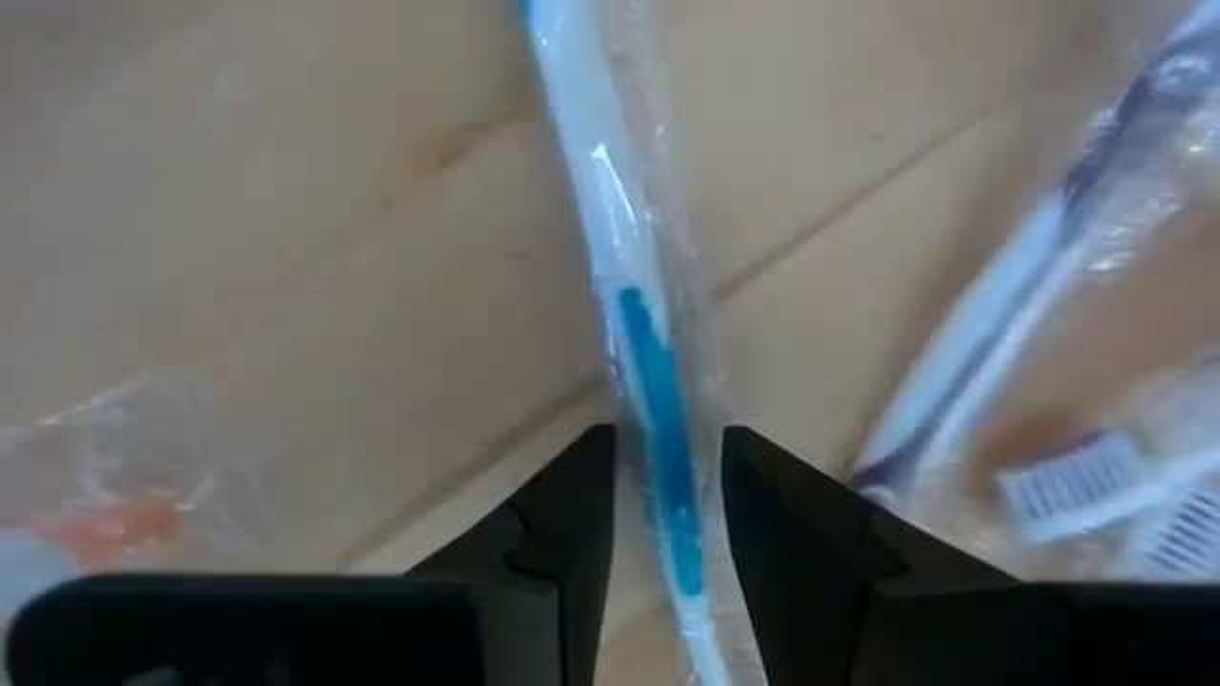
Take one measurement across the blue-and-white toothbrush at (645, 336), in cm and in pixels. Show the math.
Real span ≈ 1.1 cm
Edges: (606, 347), (669, 331)
Apparent span = sqrt((669 - 606)^2 + (347 - 331)^2) = 65 px
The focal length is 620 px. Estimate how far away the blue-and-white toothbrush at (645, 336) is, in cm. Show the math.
Depth = focal length * real span / apparent span = 620 * 1.1 / 65 = 10.5 cm
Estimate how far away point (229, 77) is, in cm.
7.9
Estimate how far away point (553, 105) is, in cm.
8.9
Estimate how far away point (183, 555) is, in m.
0.093
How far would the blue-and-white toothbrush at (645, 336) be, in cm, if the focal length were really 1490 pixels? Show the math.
Depth = focal length * real span / apparent span = 1490 * 1.1 / 65 = 25.2 cm
